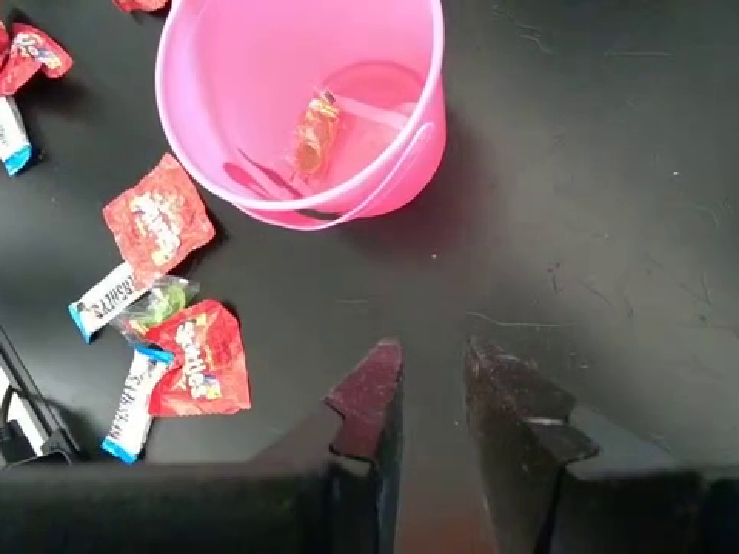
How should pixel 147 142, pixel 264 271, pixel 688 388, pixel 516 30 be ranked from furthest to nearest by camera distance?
pixel 147 142 → pixel 264 271 → pixel 516 30 → pixel 688 388

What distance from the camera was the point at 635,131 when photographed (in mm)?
283

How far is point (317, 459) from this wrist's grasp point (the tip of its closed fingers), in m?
0.055

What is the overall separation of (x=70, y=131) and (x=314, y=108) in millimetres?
239

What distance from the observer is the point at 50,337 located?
417 mm

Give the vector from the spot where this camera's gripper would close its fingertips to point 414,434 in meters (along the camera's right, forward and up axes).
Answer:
(0.013, 0.205, -0.081)

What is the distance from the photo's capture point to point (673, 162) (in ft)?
0.905

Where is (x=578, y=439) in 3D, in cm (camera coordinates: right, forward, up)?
(2.6, 6.2, -2.1)

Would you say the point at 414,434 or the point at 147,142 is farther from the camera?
the point at 147,142

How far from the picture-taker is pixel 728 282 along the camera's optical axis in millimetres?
263

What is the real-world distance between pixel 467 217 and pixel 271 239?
138 mm

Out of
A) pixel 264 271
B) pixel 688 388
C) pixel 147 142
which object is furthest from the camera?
pixel 147 142

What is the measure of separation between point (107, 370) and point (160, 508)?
41.2 centimetres

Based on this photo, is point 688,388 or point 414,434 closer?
point 688,388

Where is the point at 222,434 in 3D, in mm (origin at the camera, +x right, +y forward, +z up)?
(-104, 359, -112)

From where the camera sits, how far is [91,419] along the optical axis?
1.306ft

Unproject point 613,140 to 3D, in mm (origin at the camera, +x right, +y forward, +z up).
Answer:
(144, 287, 80)

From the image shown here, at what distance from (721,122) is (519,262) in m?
0.135

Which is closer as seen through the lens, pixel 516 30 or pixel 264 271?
pixel 516 30

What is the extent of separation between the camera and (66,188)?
16.58 inches

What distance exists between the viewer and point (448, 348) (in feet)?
1.018

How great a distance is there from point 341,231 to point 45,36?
0.322 meters

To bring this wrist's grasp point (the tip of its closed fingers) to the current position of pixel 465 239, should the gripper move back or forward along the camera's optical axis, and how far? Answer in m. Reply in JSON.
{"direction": "forward", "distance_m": 0.203}

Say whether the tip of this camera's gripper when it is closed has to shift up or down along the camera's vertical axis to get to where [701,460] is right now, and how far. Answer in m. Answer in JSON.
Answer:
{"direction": "down", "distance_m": 0.082}

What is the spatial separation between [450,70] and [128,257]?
0.271m

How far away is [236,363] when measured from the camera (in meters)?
0.356

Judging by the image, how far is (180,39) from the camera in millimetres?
260
